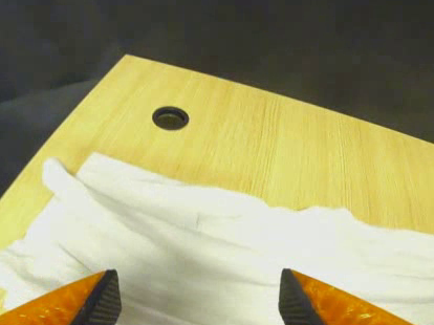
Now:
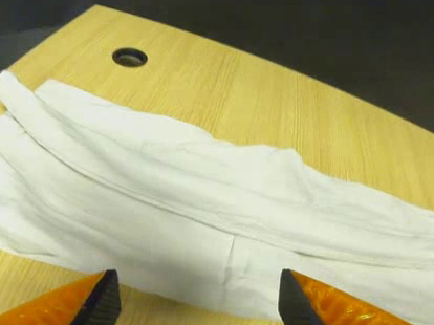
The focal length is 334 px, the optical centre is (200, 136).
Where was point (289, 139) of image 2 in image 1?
[338, 190]
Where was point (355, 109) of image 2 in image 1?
[399, 146]
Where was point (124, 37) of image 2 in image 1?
[161, 92]
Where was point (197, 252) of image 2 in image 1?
[262, 324]
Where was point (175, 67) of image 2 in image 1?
[218, 124]
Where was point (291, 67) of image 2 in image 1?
[333, 108]
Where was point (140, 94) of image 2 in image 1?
[187, 161]
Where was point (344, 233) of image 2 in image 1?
[395, 286]
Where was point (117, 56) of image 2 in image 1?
[158, 116]
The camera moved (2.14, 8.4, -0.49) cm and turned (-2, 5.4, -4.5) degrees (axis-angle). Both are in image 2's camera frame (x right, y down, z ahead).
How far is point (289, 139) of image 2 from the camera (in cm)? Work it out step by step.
Same point in image 1: (338, 190)
Lens distortion: too large to triangulate
Depth ≈ 46.5 cm
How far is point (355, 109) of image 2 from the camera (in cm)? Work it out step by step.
Same point in image 1: (399, 146)
Lens distortion: too large to triangulate
Depth ≈ 57.2 cm
